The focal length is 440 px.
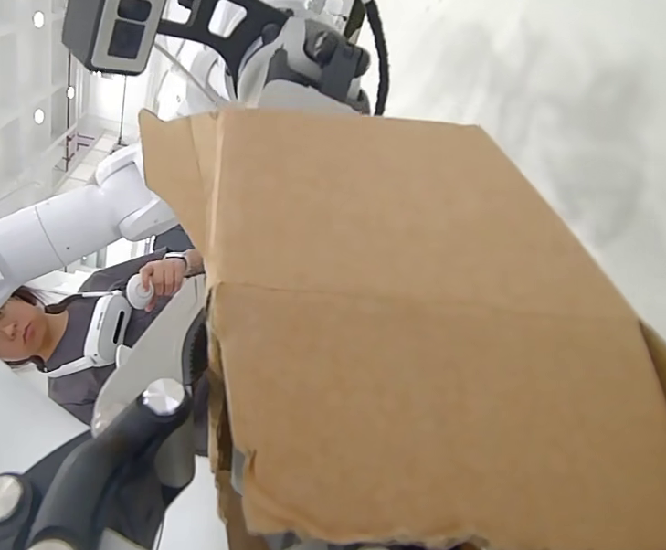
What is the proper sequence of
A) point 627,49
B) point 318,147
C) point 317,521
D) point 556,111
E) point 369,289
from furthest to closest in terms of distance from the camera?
1. point 556,111
2. point 627,49
3. point 318,147
4. point 369,289
5. point 317,521

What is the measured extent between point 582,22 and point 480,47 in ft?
0.311

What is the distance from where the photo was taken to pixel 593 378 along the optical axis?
0.088 meters

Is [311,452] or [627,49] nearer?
[311,452]

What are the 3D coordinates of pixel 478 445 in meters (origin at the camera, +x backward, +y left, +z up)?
(-0.076, -0.023, -0.028)

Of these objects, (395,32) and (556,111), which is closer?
(556,111)

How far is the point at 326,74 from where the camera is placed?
200mm

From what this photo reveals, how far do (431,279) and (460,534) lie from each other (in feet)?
0.150

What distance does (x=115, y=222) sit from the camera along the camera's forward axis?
19.38 inches

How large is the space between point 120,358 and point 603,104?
2.811 feet

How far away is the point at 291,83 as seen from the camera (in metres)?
0.193

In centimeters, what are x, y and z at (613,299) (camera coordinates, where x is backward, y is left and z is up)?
(-10.0, -5.7, -0.5)

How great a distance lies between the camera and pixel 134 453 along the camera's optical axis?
70 mm

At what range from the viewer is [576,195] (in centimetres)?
23.9

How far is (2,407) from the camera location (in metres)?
0.342

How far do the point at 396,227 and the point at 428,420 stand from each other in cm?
4.3

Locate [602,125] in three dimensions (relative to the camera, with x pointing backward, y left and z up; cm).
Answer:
(-23.0, -12.8, 7.2)

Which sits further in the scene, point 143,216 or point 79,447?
point 143,216

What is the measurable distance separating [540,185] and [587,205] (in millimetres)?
36

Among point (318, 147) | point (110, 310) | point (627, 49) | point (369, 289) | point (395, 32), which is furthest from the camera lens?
point (110, 310)

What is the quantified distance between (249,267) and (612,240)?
194mm

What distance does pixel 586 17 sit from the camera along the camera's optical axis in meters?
0.246

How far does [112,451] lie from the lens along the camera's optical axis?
0.068 metres
